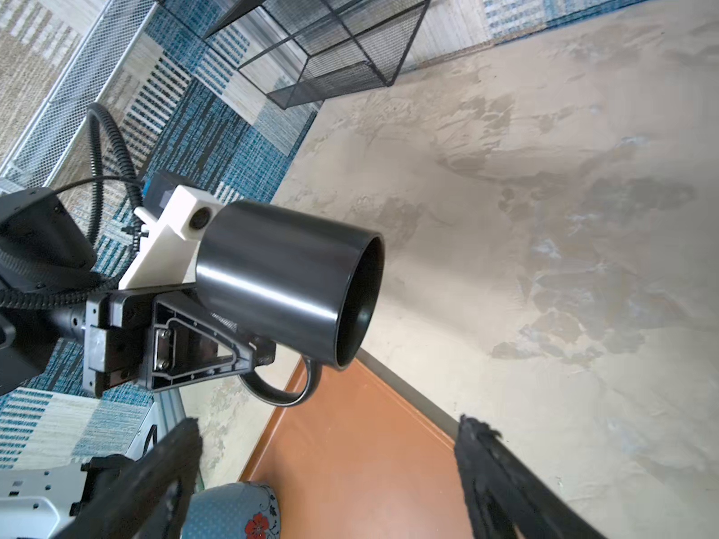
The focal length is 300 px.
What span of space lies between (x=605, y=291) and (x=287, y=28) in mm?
660

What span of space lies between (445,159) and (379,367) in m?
0.250

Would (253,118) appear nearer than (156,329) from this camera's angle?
No

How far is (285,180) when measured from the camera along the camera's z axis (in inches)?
26.67

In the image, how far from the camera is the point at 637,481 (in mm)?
197

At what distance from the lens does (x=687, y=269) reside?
0.722 feet

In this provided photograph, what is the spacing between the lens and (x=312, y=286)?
15.7 cm

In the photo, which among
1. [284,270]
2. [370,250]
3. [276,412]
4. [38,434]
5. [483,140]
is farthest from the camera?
[38,434]

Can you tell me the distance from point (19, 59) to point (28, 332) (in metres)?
0.516

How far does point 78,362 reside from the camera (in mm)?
583

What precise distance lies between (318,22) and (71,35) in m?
0.422

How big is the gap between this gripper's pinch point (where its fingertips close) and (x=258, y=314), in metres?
0.092

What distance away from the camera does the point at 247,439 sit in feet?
1.389

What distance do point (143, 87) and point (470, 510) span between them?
0.747 metres

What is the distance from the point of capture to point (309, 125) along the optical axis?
2.530ft

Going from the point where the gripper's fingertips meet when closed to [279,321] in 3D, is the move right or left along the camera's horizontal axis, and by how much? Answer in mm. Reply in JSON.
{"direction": "left", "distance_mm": 34}

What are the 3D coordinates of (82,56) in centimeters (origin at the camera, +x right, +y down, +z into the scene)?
(-45.9, -33.0, 45.2)

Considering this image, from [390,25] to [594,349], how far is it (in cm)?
46.6

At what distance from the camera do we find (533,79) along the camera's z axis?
35.4 cm

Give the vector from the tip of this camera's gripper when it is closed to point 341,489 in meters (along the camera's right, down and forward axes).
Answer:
(-0.009, 0.155, 0.208)

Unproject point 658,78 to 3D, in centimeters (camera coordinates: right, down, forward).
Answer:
(24.4, -14.8, 27.7)

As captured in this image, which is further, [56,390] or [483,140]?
[56,390]

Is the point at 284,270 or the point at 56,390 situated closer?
the point at 284,270

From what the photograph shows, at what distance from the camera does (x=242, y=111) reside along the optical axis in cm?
66.5

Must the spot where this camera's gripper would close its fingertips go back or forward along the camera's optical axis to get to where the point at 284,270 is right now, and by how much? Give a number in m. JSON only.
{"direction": "forward", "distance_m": 0.067}

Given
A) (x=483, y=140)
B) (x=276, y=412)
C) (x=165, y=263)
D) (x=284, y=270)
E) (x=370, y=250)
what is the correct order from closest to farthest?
1. (x=284, y=270)
2. (x=370, y=250)
3. (x=165, y=263)
4. (x=483, y=140)
5. (x=276, y=412)

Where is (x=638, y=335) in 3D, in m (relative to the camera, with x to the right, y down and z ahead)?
(0.182, 0.041, 0.221)
